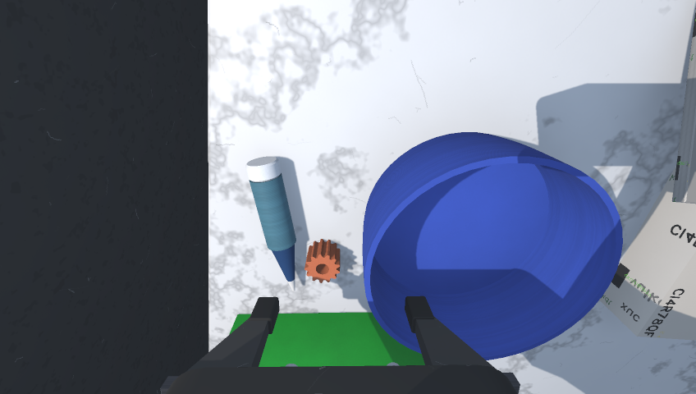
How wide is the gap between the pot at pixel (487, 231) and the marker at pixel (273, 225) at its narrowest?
4.0 centimeters
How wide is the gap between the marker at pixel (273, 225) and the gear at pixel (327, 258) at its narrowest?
0.6 centimeters
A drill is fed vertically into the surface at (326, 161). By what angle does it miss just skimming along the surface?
90 deg
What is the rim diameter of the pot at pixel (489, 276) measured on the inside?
11.1 centimeters
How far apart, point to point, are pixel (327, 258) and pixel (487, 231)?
9.8 centimeters
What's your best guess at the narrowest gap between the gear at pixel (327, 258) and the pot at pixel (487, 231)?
1.6 centimeters
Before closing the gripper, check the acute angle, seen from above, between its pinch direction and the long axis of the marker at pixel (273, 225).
83 deg
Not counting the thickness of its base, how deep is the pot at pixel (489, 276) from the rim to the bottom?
4.6 centimeters
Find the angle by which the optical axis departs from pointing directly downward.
25 deg
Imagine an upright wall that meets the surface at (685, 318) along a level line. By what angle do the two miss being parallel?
90 deg
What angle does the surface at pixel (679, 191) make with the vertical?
0 deg
